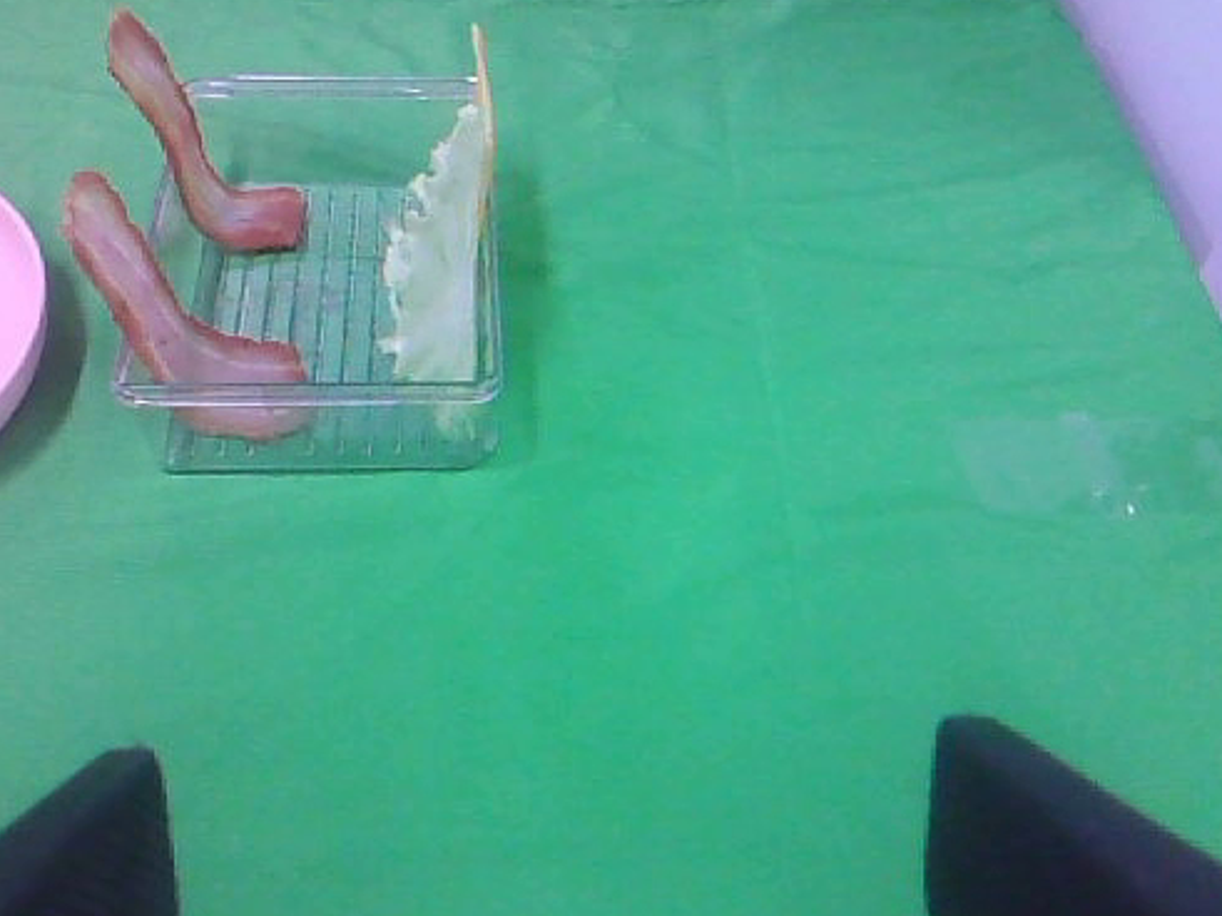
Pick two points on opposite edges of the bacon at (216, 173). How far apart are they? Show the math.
Real size ≈ 10.3 cm
Opposite edges: (109, 60), (287, 248)
Apparent size = √((287 - 109)² + (248 - 60)²) = 259 px
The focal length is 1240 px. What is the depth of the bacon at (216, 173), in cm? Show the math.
Depth = focal length × real size / apparent size = 1240 × 10.3 / 259 = 49.3 cm
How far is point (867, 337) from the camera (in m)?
0.517
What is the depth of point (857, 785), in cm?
38.8
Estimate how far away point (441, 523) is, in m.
0.446
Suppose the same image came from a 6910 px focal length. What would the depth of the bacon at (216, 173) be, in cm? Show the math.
Depth = focal length × real size / apparent size = 6910 × 10.3 / 259 = 274.8 cm
